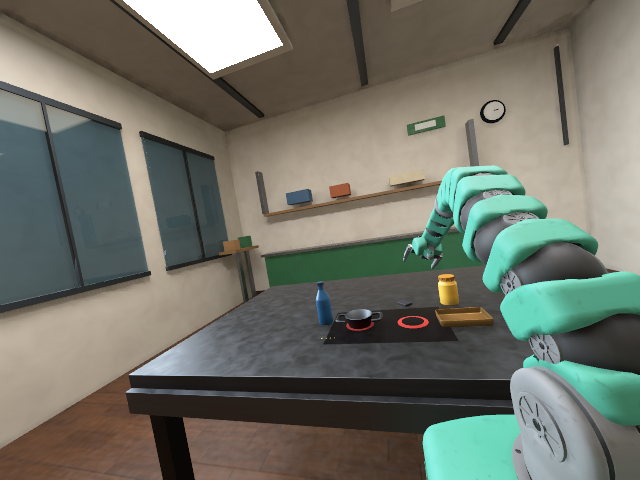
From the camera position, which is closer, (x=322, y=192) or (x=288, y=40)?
(x=288, y=40)

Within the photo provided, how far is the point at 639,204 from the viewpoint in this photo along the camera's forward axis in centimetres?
295.8

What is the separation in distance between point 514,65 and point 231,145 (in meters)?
5.162

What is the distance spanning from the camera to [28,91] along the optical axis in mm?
2211

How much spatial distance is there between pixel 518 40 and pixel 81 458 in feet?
22.288

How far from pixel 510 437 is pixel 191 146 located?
494.3 cm

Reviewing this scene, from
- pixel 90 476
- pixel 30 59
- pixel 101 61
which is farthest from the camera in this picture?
pixel 101 61

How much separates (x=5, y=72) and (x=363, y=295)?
3.586 metres

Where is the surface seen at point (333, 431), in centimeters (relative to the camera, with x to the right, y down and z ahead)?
(8.4, 118.7, 149.9)

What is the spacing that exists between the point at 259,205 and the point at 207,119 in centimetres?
184.1

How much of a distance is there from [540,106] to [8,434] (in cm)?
707.5

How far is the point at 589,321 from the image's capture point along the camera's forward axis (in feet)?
0.750

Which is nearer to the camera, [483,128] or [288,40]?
[288,40]

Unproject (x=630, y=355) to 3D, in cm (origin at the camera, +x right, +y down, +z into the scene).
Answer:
(27.5, 10.2, 21.4)

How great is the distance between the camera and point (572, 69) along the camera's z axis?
11.811ft

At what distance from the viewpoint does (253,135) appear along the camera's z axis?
500.4cm

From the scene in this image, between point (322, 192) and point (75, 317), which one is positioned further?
point (322, 192)

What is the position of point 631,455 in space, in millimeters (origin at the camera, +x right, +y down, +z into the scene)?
(251, 174, 195)

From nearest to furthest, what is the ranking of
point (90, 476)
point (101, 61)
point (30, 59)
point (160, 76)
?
point (90, 476) < point (30, 59) < point (101, 61) < point (160, 76)

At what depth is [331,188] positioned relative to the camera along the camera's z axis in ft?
14.296

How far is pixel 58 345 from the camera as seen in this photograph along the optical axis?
7.247ft

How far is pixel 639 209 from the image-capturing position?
296.6 cm

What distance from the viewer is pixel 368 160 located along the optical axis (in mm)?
4465
